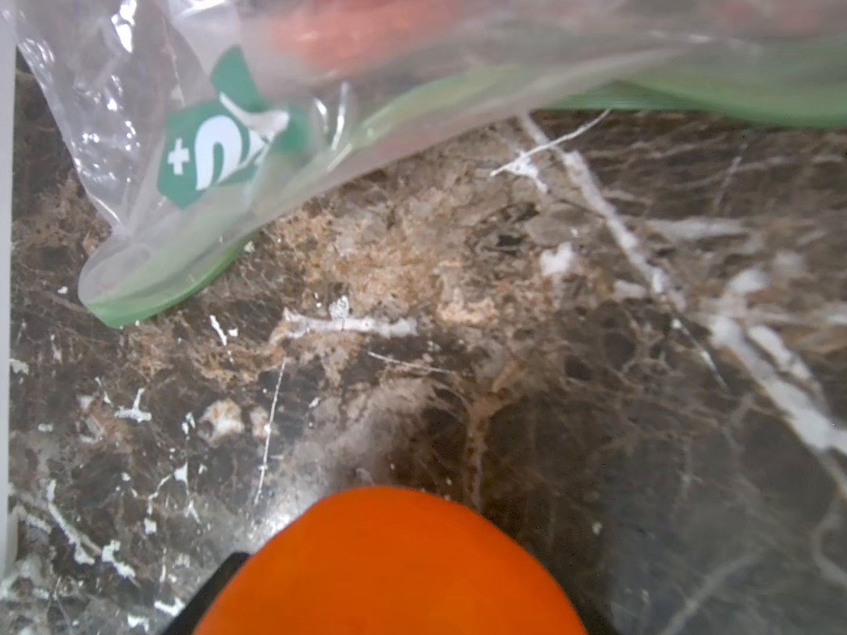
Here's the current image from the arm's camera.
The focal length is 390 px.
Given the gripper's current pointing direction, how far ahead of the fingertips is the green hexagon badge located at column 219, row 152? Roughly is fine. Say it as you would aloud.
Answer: three inches
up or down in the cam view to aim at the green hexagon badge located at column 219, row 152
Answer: up
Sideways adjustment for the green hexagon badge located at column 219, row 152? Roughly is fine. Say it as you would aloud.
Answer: two inches left
